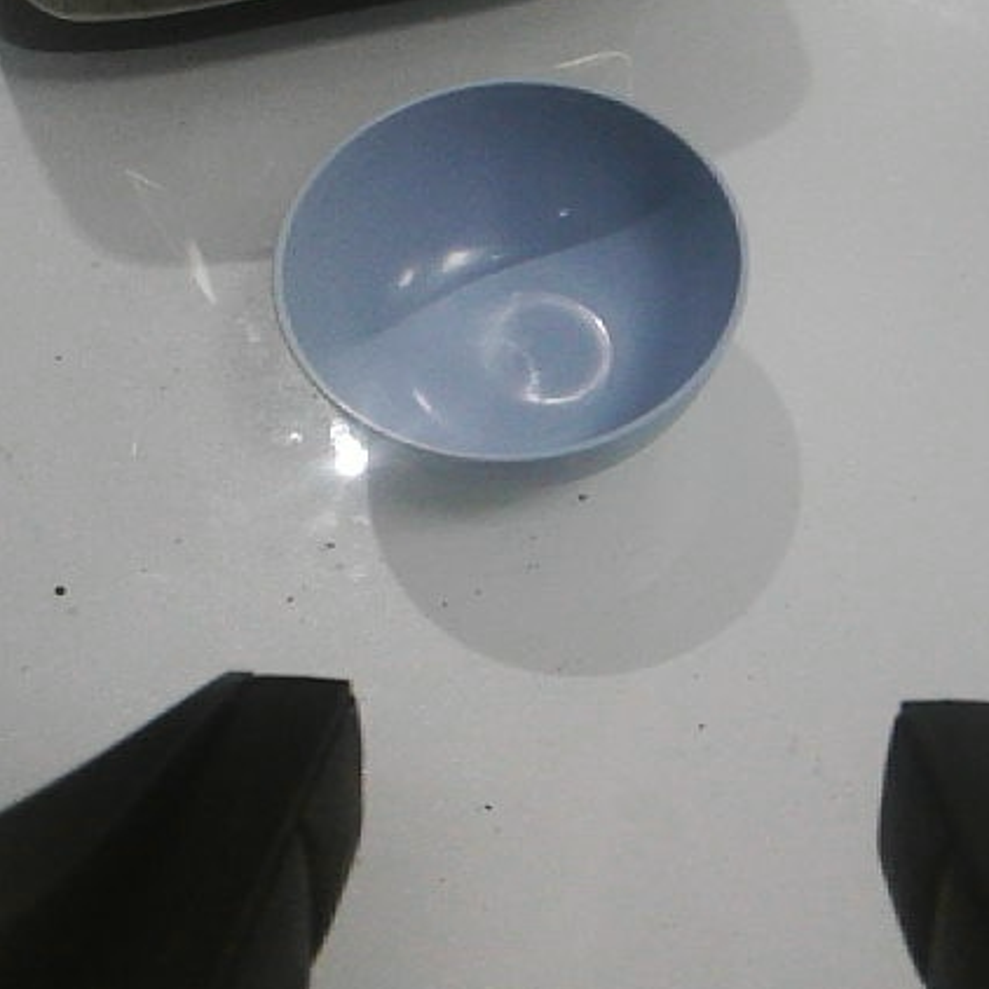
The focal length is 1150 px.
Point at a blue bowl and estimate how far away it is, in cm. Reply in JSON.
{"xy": [512, 261], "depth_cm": 38.5}
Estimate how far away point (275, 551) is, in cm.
34.9
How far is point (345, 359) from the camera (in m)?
0.34
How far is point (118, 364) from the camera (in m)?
0.38
